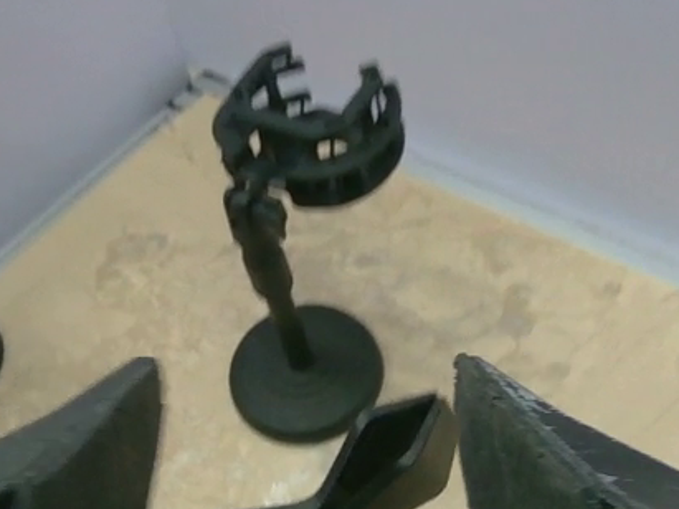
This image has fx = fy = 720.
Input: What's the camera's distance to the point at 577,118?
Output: about 51.8 cm
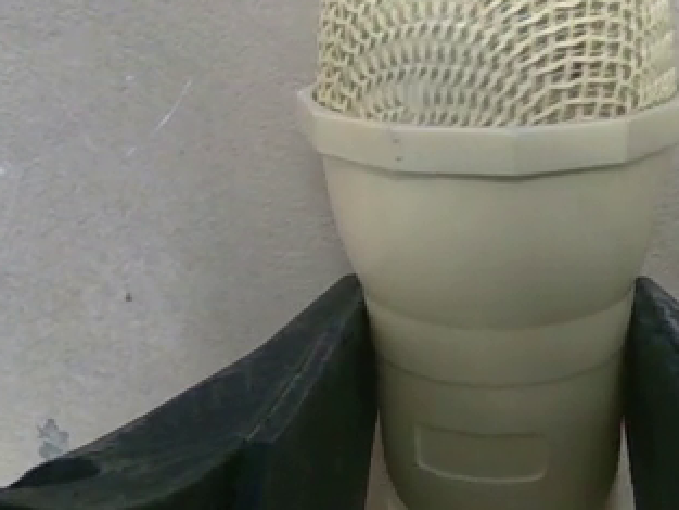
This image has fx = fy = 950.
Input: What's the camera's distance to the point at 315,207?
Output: about 15.0 cm
